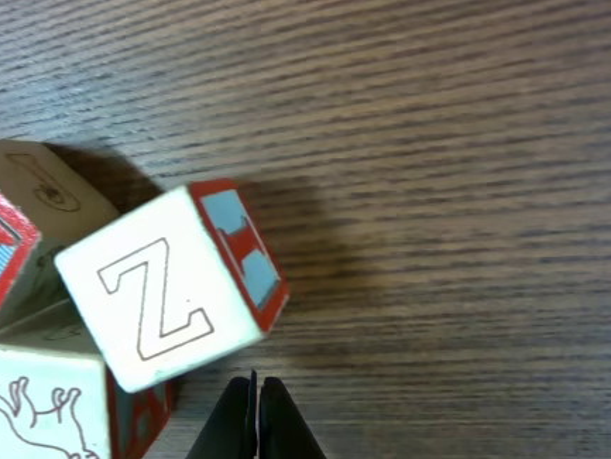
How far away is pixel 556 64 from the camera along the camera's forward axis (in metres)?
0.09

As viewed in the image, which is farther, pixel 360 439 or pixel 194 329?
pixel 360 439

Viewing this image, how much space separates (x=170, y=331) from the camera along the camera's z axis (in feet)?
0.26

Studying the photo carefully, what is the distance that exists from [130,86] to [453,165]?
7.5cm

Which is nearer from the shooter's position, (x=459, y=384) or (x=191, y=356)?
(x=191, y=356)

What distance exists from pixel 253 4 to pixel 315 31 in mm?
15

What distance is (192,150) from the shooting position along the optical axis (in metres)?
0.10

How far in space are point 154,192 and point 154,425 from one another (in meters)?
0.06

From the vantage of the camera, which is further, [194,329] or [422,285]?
[422,285]

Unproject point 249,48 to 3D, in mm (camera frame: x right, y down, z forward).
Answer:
(-12, -40, 99)

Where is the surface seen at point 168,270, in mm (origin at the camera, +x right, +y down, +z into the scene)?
(-24, 7, 78)

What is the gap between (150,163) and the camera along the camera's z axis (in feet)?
0.35

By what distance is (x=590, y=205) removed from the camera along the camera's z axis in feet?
0.32

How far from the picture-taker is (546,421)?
103mm

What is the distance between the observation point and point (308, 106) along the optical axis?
10.0cm

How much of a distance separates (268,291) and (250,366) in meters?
0.03

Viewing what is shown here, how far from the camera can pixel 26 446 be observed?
0.285 ft

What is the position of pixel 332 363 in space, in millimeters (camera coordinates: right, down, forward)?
(6, 31, 107)

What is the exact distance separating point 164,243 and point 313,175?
39mm

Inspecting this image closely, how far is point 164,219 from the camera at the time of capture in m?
0.08

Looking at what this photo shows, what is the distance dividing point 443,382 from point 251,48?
0.09 m
